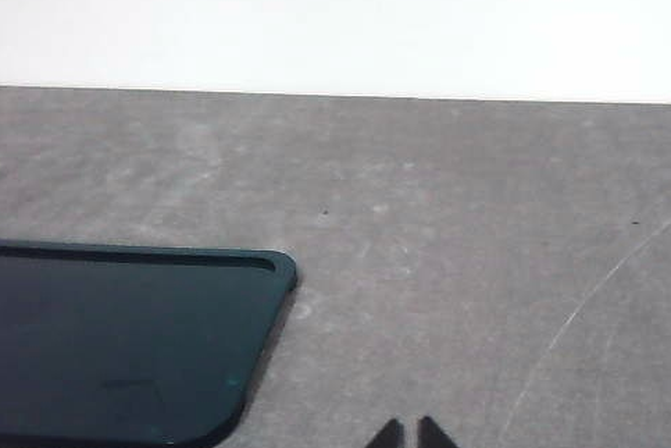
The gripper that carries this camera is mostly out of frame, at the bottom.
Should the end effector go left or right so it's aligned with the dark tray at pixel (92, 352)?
The lateral correction needed for the dark tray at pixel (92, 352) is to the left.
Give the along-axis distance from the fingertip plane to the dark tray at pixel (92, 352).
Ignoring sideways offset, the dark tray at pixel (92, 352) is ahead of the fingertips along the gripper's pointing direction by 183 millimetres.
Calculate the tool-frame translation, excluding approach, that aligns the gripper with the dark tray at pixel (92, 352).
In gripper coordinates, pointing the fingers straight at the dark tray at pixel (92, 352) calls for a shift of 161 millimetres left and 74 millimetres down.
